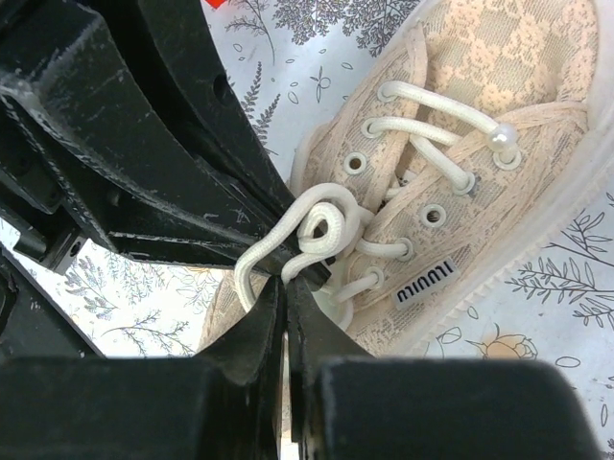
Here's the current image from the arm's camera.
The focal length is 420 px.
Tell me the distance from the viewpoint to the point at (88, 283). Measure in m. About 0.314 meters.
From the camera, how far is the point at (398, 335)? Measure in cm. Somewhere near 14.9 centimeters.
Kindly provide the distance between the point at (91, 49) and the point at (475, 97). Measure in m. Best guess: 0.142 meters.
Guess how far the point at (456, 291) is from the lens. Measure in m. I'd estimate 0.150 meters.
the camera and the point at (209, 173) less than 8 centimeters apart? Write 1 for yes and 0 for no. 0
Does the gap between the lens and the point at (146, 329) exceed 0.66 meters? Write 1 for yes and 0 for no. 0
